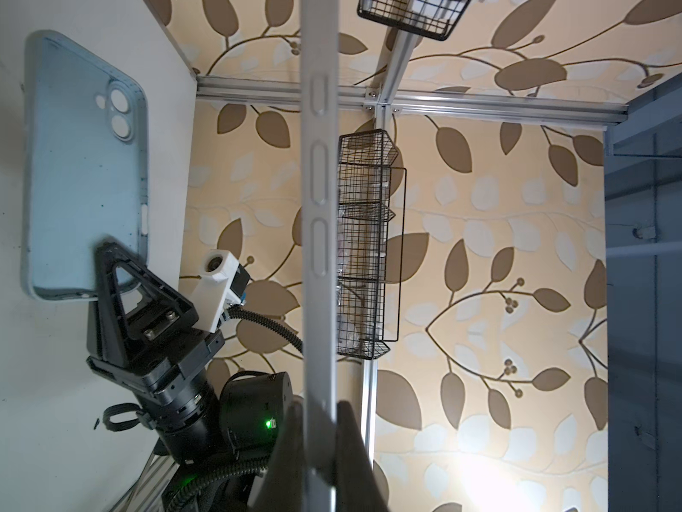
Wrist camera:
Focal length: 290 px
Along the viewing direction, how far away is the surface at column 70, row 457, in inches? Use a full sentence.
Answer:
The camera depth at the surface at column 70, row 457 is 12.5 inches.
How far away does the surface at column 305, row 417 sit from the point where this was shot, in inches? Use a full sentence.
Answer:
The surface at column 305, row 417 has a depth from the camera of 2.9 inches.
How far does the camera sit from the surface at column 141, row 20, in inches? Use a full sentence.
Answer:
The range from the camera to the surface at column 141, row 20 is 15.8 inches.
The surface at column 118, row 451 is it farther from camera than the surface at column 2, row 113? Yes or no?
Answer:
Yes.
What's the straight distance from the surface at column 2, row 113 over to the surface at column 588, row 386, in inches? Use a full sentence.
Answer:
Measured in 3D, the distance from the surface at column 2, row 113 to the surface at column 588, row 386 is 40.0 inches.
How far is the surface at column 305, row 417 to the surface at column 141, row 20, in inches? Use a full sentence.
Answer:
The estimated distance from the surface at column 141, row 20 to the surface at column 305, row 417 is 22.3 inches.
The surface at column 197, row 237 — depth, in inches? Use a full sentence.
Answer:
Measured from the camera, the surface at column 197, row 237 is 24.7 inches away.
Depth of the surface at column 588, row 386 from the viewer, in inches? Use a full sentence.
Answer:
The surface at column 588, row 386 lies at roughly 26.1 inches from the camera.
